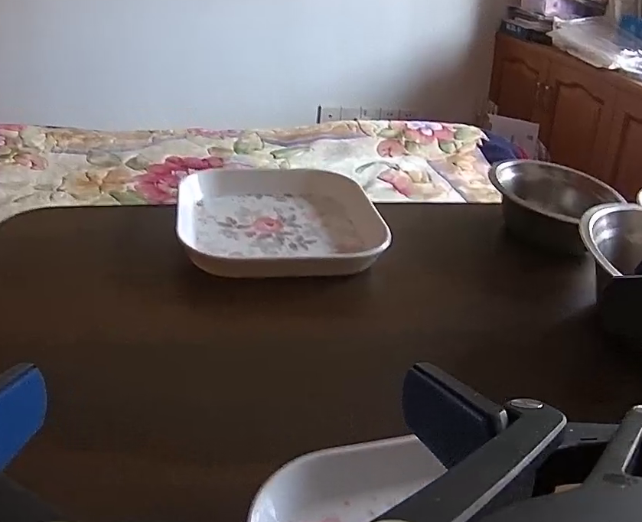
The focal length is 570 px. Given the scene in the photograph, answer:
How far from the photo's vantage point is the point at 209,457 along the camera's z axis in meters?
0.23

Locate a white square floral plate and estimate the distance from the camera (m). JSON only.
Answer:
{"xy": [280, 226], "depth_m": 0.421}

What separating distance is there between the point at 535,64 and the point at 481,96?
353 millimetres

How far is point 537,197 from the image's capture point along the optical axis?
483mm

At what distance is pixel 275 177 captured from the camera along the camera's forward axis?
0.47 metres

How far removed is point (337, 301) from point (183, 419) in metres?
0.13

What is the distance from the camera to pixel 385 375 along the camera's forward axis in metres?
0.29

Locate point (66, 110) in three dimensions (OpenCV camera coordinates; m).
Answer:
(-0.917, -0.552, 1.889)

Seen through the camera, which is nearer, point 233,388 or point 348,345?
point 233,388

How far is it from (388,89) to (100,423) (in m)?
2.08

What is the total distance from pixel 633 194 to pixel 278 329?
1575mm

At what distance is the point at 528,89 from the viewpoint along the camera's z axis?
6.547 feet

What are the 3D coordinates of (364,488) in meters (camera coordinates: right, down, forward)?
(0.020, 0.091, 0.217)

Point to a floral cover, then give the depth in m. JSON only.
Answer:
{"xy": [147, 159], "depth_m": 1.171}

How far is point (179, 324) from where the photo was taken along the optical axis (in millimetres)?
313

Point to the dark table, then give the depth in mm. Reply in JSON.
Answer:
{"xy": [184, 342], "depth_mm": 300}

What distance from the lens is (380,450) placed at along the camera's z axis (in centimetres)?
21.8

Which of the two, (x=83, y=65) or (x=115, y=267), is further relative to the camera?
(x=83, y=65)

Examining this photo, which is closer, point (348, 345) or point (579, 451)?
point (579, 451)

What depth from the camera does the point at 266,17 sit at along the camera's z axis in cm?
191.1
